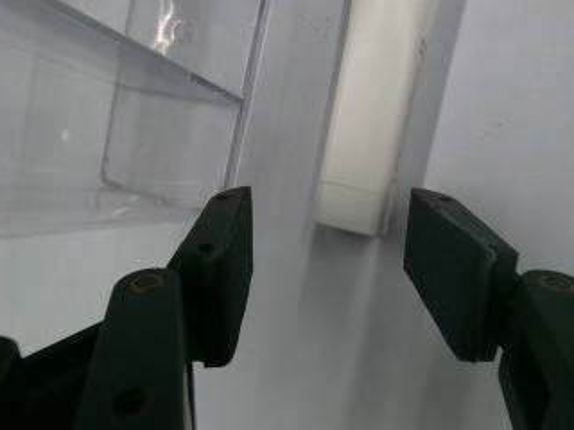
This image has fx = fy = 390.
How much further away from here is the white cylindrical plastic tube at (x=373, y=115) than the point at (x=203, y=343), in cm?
2.6
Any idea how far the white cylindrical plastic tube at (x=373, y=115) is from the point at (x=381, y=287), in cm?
5.4
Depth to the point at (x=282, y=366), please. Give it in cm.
13.5
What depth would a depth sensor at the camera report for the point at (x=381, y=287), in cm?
12.2
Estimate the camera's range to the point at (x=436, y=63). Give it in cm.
11.4
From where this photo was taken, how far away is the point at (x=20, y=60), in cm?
17.5
